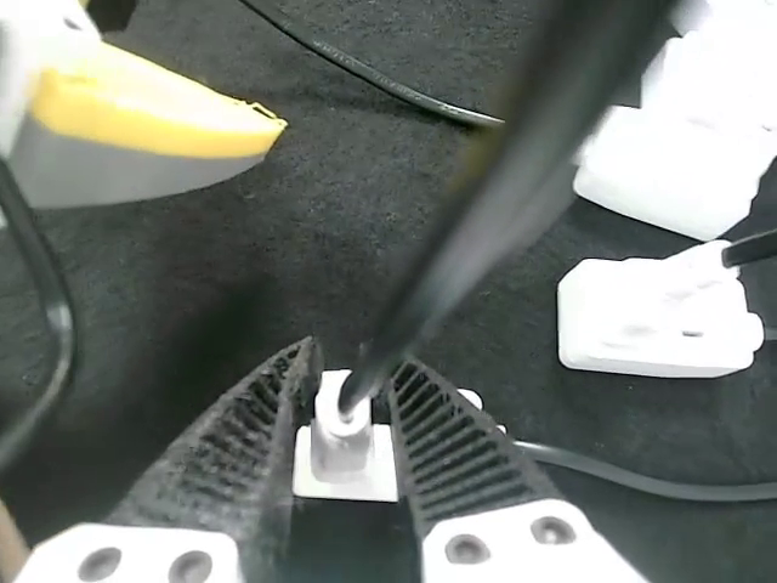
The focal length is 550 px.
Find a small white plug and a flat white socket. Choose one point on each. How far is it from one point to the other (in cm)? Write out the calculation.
Small white plug: pixel (345, 460), depth ≈ 12.3 cm
Flat white socket: pixel (650, 320), depth ≈ 14.1 cm
Offset across the image ≈ 8.2 cm
Depth offset = 14.1 − 12.3 = 1.8 cm
Distance = √(offset across the image² + depth offset²) = √(8.2² + 1.8²) = 8.4 cm
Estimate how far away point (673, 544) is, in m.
0.15
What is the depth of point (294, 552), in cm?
14.8
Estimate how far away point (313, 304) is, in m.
0.17
